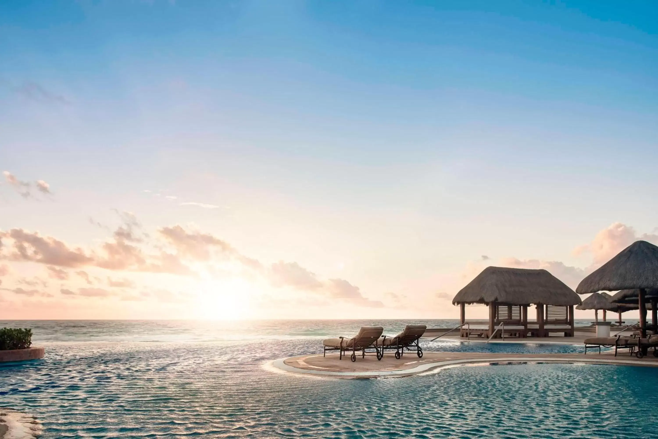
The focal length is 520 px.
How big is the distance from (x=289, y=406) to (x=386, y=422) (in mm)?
2011

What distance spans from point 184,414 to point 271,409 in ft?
4.78

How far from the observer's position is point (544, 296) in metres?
30.6

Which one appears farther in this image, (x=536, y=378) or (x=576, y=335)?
(x=576, y=335)

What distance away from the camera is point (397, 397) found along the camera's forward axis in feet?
32.5

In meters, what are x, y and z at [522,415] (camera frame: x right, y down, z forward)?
(3.18, 3.22, 8.52)

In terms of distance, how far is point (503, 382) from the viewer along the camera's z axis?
1205 centimetres

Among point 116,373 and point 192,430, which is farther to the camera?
point 116,373

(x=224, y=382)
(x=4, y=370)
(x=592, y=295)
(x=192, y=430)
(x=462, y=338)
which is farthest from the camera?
(x=592, y=295)

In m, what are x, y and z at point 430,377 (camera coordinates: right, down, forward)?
(2.47, 3.83, 12.56)

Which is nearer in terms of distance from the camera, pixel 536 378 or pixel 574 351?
pixel 536 378

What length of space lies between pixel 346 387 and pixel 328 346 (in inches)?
213

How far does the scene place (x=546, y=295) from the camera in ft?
101

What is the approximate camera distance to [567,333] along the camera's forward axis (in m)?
31.5

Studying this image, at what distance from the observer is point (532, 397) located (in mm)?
10094

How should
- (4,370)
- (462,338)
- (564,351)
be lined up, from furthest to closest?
(462,338) → (564,351) → (4,370)

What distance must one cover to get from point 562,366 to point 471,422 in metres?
8.58

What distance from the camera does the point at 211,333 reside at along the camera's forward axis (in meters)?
53.2

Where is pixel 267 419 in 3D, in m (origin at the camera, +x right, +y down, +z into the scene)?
(-0.97, 3.18, 8.24)

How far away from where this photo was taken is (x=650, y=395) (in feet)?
34.4

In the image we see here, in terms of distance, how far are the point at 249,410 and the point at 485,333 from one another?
23.5 m

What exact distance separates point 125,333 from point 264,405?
4623cm

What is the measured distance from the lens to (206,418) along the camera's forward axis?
845 cm
